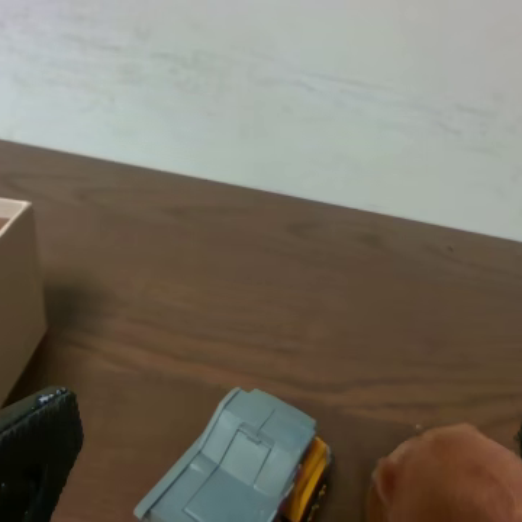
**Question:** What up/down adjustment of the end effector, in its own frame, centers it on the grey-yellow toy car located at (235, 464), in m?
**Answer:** 0.090 m down.

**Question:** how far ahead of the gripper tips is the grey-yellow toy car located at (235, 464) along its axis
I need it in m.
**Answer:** 0.072 m.

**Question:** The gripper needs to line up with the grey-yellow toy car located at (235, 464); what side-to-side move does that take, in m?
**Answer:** 0.026 m to the left.

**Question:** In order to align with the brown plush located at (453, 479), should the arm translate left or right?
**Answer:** Right.

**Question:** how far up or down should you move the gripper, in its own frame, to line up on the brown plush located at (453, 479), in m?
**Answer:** 0.101 m down.

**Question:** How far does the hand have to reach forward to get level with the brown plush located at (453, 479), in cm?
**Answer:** 7.4 cm.

